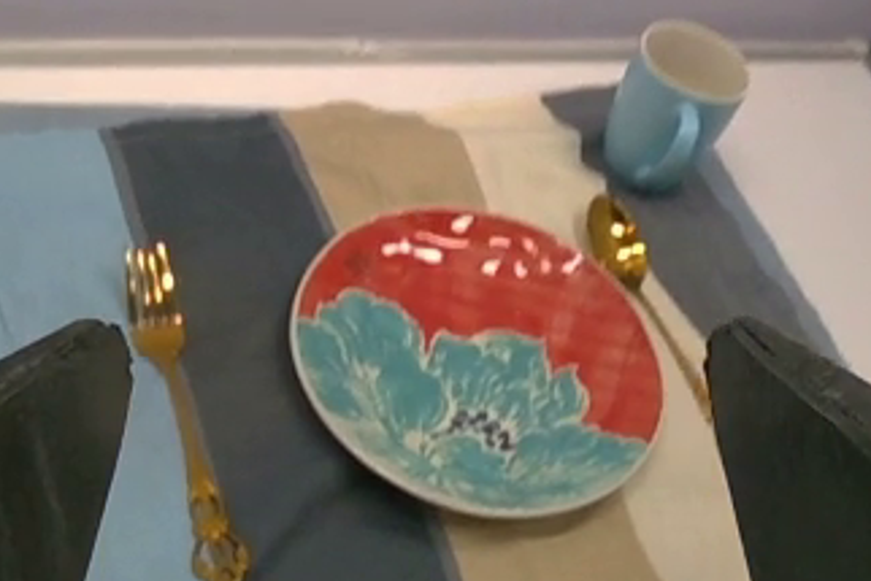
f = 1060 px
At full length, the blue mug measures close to 12.2 cm.
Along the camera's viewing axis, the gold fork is 56.2 cm out.
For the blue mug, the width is 7.4 cm.
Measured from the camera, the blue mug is 73.7 cm away.
